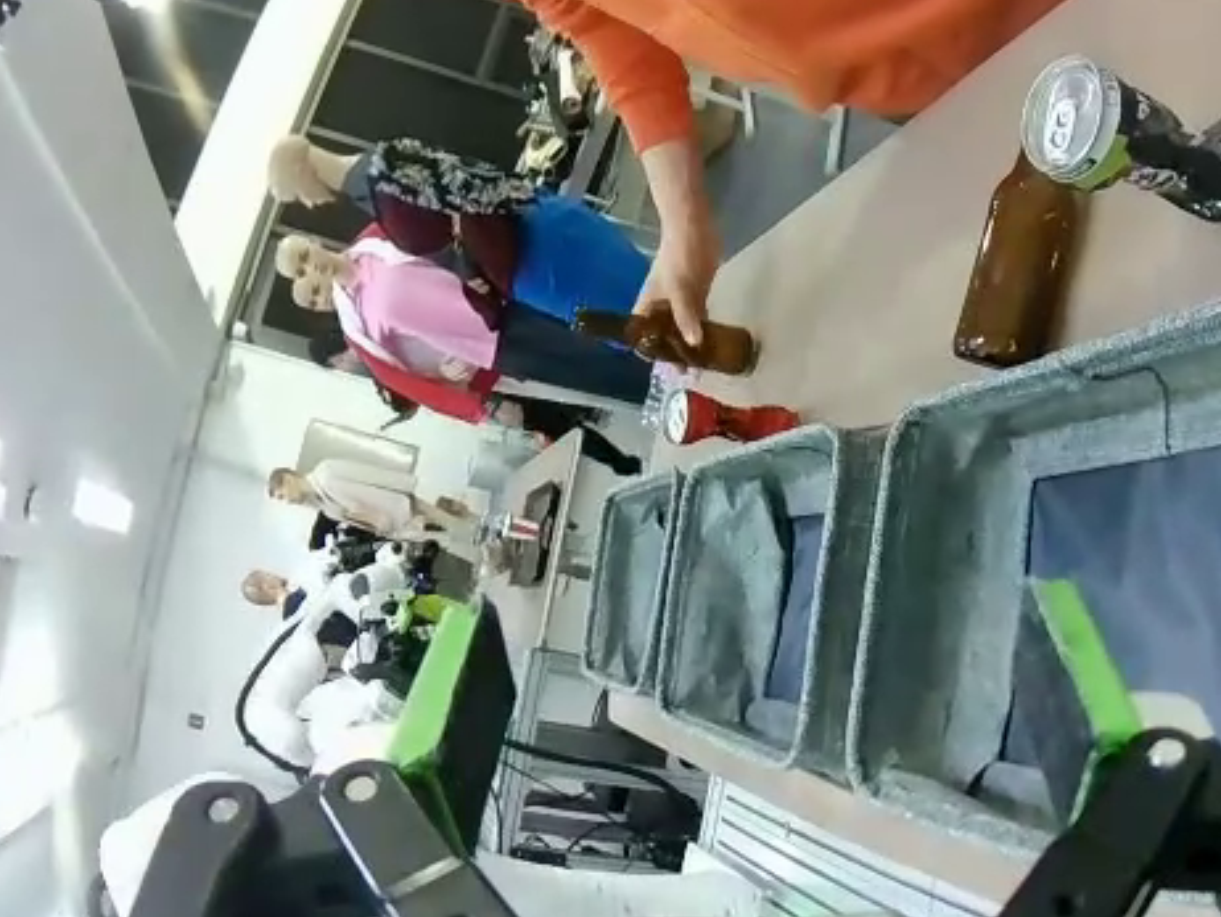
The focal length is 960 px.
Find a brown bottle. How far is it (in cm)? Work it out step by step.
Position in the image: (1008, 326)
Endpoints: (978, 254), (1065, 277)
Span in the image = sqrt((1065 - 978)^2 + (277 - 254)^2) = 90 px
True span: about 5.6 cm
Distance = focal length * true span / span in the image = 960 * 5.6 / 90 = 59.7 cm
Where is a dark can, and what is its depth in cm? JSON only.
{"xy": [1095, 130], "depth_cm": 38.6}
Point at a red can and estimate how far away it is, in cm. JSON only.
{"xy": [696, 418], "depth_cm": 81.9}
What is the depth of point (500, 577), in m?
2.742
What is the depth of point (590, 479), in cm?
240.4
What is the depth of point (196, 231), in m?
5.038
